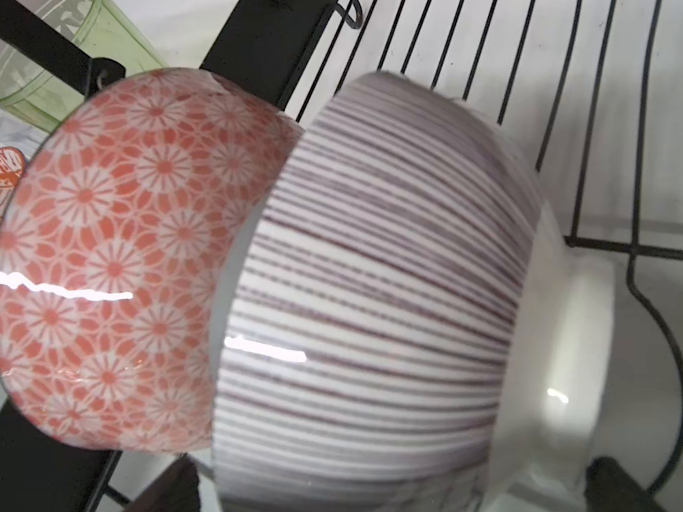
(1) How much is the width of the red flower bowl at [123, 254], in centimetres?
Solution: Somewhere near 4.9 cm.
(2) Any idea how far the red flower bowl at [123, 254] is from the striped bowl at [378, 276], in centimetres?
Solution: Just about 6.6 cm.
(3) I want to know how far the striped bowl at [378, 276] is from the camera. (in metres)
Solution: 0.073 m from the camera.
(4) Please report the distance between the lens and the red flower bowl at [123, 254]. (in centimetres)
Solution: Depth: 10.3 cm.
